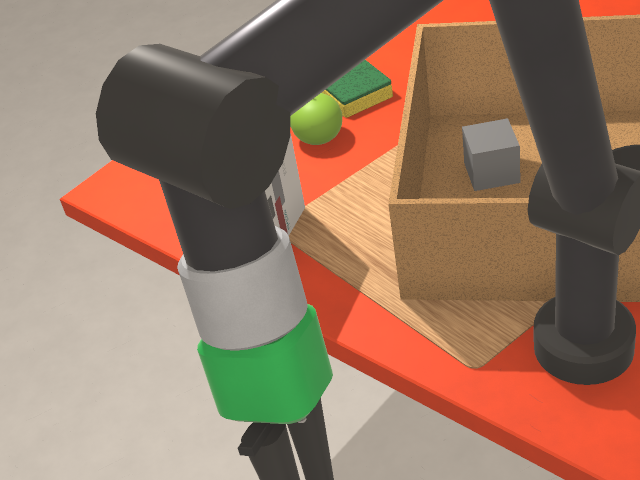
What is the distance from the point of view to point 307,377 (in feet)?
1.849

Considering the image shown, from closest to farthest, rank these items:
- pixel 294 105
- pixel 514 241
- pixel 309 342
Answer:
pixel 294 105 → pixel 309 342 → pixel 514 241

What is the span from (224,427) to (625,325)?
1.076 m

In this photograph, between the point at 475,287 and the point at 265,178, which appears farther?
the point at 475,287

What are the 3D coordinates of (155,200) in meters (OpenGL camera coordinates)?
(-0.184, 0.044, -1.177)

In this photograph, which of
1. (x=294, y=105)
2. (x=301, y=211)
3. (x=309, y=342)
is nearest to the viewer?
(x=294, y=105)

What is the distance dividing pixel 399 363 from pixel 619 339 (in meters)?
0.193

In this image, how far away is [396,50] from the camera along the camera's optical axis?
1.337m

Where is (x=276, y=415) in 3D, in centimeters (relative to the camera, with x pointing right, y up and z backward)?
(-2.3, -9.4, -56.4)

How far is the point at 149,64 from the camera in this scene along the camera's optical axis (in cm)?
51.1

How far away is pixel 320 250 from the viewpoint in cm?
107.4

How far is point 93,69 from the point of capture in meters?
2.824

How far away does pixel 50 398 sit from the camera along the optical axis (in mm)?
1962

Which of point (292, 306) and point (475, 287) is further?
point (475, 287)

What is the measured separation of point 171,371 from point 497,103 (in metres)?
0.998

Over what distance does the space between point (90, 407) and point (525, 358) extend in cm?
118.3

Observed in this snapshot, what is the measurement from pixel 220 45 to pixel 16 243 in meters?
1.907

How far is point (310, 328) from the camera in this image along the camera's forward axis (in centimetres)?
56.8

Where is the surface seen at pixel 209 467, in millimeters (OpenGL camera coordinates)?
(-188, -387, -1793)

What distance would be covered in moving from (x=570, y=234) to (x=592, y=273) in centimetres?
4.7

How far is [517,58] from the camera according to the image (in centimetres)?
64.5

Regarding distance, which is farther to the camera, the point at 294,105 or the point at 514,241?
the point at 514,241

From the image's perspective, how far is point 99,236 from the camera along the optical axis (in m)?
2.295
